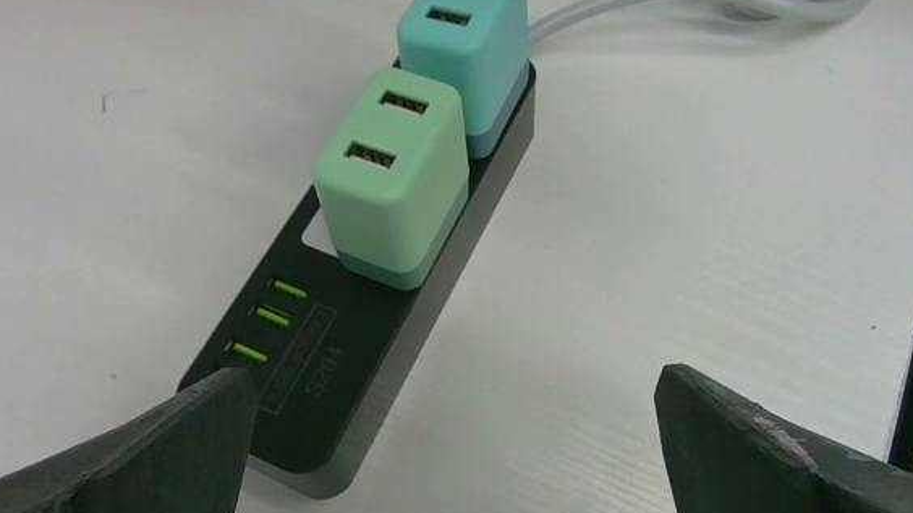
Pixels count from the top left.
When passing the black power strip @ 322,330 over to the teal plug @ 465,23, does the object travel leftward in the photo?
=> No
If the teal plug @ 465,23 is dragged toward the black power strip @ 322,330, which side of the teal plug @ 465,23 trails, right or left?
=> Right
